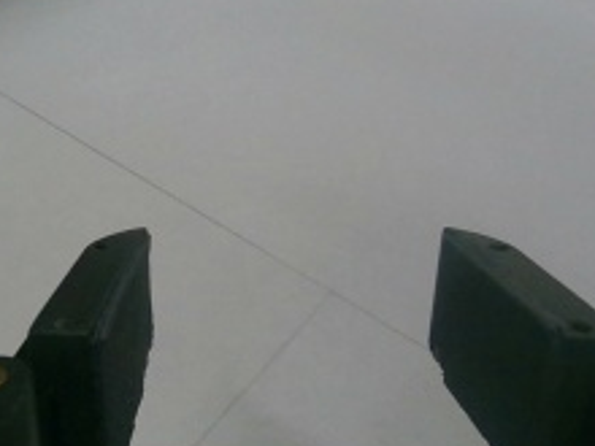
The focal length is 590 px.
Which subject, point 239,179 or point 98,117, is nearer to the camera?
point 239,179

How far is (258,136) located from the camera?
0.23 metres

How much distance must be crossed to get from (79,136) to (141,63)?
5.2 centimetres

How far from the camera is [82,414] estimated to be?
0.07m

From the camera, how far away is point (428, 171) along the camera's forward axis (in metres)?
0.22

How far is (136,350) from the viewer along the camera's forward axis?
0.09 metres

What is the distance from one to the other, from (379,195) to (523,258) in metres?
0.12

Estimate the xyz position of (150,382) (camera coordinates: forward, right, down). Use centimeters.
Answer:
(16.7, -4.3, 4.7)

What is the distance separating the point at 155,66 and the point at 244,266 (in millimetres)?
123

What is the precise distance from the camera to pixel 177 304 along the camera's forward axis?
0.606ft

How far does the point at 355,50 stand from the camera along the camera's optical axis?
0.27 meters

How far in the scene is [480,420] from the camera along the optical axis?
0.294 feet

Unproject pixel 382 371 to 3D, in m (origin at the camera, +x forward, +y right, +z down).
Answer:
(0.168, 0.024, 0.042)

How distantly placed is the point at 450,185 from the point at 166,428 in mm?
127

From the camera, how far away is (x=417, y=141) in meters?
0.23

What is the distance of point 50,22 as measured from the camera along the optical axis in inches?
11.70

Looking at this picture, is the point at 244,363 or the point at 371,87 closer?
the point at 244,363

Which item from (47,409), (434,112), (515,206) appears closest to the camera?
(47,409)

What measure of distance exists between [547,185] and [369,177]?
6.0 centimetres

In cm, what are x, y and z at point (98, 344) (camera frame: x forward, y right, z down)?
(6.9, -2.4, 1.5)

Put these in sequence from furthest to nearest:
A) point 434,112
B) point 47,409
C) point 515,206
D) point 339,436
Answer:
point 434,112 > point 515,206 > point 339,436 > point 47,409

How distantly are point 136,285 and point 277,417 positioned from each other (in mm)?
85
